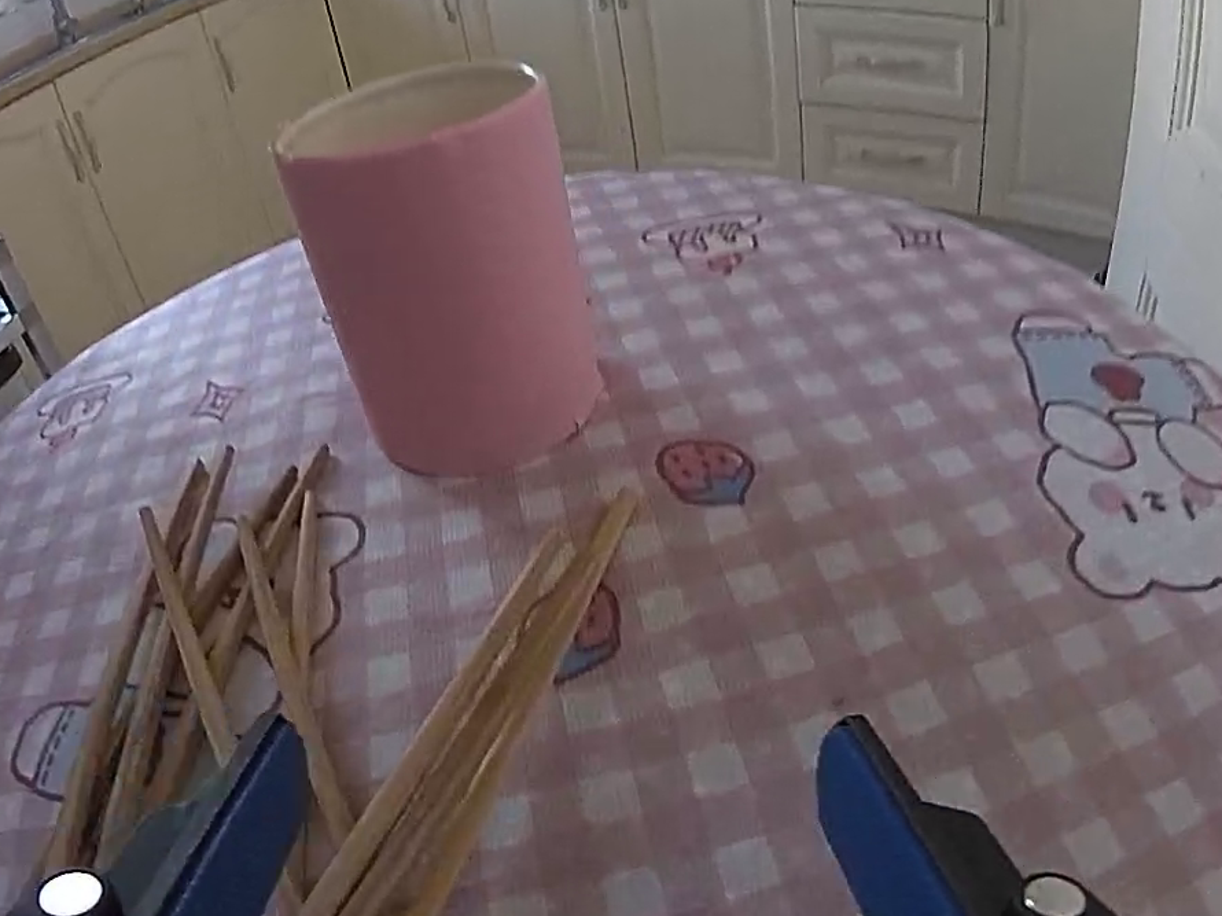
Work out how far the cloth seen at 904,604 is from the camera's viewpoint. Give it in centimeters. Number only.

19.9

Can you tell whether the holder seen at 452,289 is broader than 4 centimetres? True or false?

True

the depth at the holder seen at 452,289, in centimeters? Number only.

21.8

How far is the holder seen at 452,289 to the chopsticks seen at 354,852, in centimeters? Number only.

14.1

